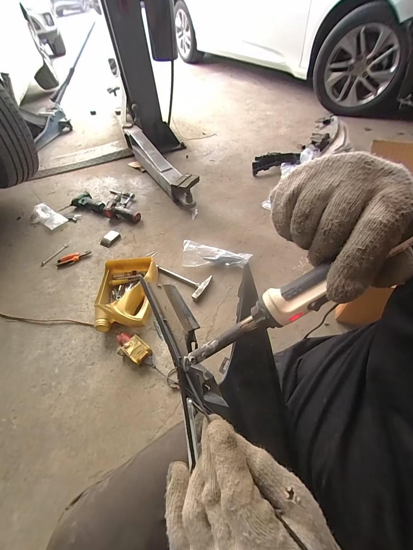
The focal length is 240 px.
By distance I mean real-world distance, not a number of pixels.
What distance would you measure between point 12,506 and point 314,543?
0.82 m

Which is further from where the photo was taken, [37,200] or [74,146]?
[74,146]

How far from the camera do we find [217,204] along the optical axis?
4.432 ft

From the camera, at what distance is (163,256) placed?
1.11 meters

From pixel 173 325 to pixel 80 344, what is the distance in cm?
77.4

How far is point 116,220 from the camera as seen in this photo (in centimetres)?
129.8

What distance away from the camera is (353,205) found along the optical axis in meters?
0.15

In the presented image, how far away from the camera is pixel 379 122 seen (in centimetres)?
180.0

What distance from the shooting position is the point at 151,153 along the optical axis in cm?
145.1

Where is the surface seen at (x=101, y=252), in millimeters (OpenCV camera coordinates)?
(-502, -107, 1167)

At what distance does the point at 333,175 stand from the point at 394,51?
8.053ft

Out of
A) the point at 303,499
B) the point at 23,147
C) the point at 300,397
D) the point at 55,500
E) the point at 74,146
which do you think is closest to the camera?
the point at 303,499

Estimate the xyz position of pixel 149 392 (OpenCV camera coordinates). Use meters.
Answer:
(-0.174, 0.361, 0.752)

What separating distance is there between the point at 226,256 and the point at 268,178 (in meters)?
0.74

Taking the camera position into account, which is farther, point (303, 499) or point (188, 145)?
point (188, 145)

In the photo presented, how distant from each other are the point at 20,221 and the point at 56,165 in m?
0.67

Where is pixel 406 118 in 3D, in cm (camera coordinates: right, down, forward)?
(147.5, -115.4, 180.2)

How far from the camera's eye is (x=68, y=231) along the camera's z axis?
1.28m

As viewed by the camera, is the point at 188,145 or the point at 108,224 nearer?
the point at 108,224

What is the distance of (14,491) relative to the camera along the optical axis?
0.63 m

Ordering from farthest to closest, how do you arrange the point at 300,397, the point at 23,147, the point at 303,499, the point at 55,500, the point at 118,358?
the point at 23,147
the point at 118,358
the point at 55,500
the point at 300,397
the point at 303,499

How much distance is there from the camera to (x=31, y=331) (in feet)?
3.01

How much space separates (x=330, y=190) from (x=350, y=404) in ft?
0.84
